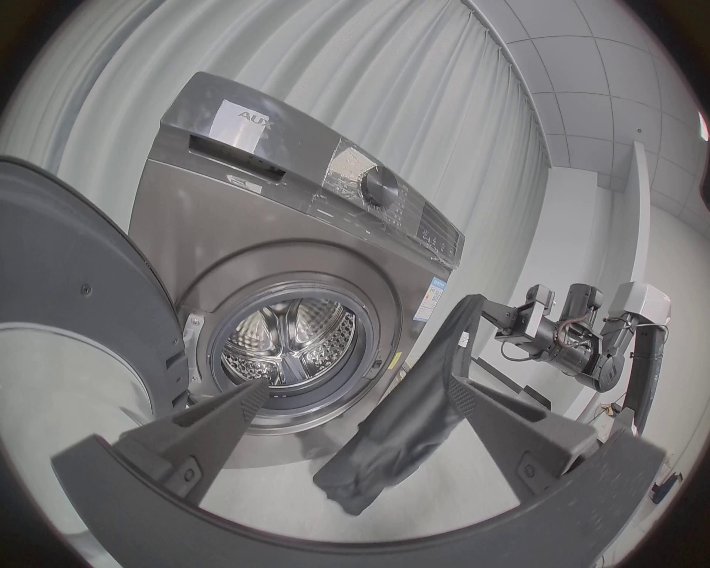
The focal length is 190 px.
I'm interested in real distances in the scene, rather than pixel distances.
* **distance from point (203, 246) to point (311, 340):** 53 cm
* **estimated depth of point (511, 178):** 117 cm
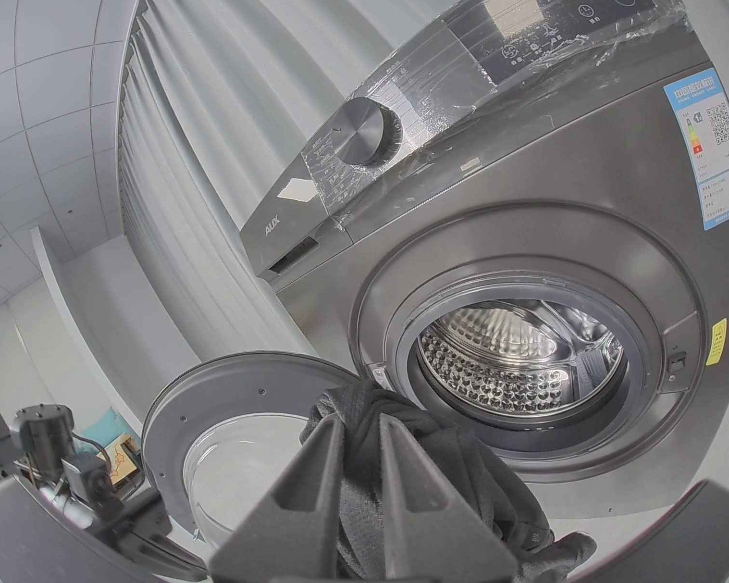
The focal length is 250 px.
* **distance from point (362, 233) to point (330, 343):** 21 cm
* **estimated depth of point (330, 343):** 41 cm
